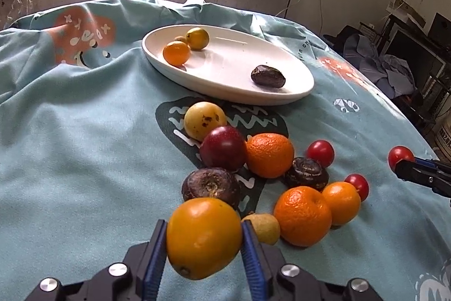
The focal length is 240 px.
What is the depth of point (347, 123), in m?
0.300
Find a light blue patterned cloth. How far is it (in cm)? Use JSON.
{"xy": [41, 166], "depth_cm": 16.6}
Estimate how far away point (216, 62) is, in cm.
34.0
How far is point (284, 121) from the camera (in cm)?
26.4
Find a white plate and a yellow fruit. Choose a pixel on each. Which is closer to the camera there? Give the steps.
White plate: pixel (219, 70), depth ~ 32.3 cm
Yellow fruit: pixel (204, 229), depth ~ 10.0 cm
Compare the depths: 10.0 < 32.3
Answer: yellow fruit
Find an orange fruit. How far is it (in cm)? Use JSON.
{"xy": [302, 213], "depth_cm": 14.8}
